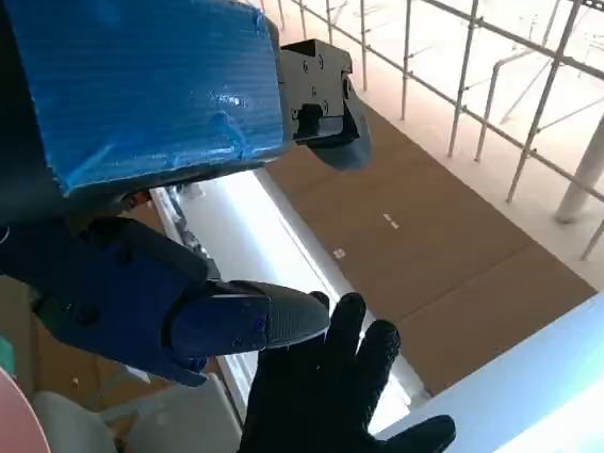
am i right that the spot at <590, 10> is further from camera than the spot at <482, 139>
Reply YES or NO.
NO
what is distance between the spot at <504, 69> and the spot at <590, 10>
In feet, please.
Close to 1.8 ft.
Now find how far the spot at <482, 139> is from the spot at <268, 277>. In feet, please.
Somewhere around 5.5 ft.
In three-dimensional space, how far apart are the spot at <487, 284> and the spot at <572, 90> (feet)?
approx 4.3 ft
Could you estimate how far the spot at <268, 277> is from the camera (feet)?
Somewhere near 8.1 ft.
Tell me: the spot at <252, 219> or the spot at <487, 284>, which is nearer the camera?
Pretty sure it's the spot at <487, 284>.
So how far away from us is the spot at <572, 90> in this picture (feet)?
Around 8.0 ft.
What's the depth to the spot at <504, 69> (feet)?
Looks like 8.9 ft.
